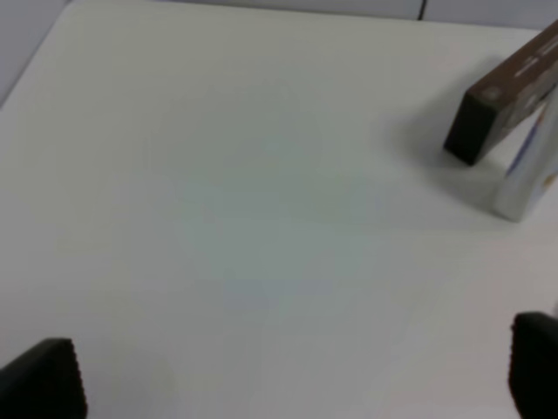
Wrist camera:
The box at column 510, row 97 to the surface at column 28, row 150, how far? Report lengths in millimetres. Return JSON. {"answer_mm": 411}
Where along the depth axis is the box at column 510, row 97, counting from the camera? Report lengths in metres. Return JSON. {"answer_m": 0.437}
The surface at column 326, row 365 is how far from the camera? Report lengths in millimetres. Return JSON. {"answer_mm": 368}
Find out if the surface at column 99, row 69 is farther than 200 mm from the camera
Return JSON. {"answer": true}
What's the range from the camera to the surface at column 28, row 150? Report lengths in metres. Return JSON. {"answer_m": 0.465}
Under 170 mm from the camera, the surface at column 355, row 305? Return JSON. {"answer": false}
